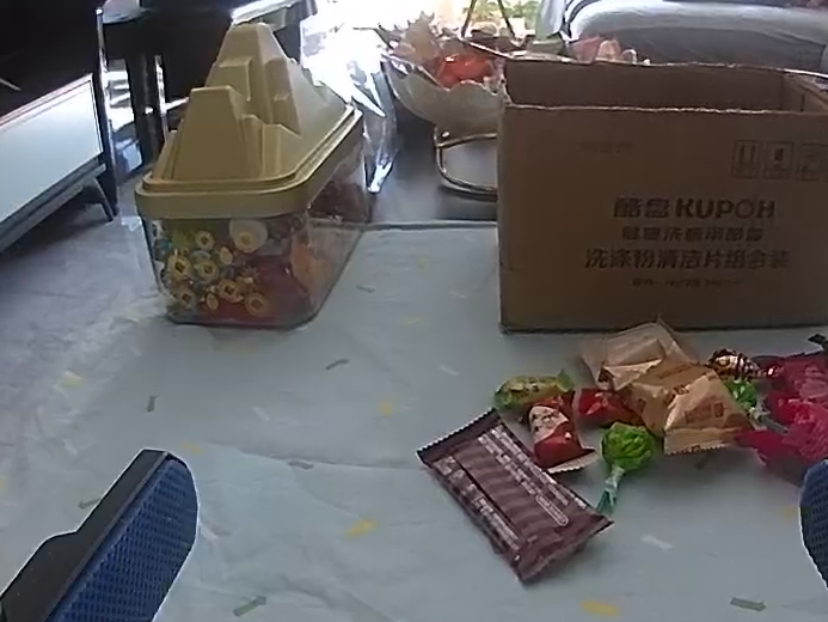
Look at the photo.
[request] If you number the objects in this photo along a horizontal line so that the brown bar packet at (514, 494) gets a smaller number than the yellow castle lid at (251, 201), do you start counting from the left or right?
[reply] Right.
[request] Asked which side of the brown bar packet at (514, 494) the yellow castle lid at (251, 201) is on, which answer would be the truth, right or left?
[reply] Left.
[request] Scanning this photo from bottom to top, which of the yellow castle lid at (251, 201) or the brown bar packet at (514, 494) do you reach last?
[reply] The yellow castle lid.
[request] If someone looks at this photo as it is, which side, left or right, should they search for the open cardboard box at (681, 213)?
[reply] Right.
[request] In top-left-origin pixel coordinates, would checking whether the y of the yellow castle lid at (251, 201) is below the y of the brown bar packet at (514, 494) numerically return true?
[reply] Yes.
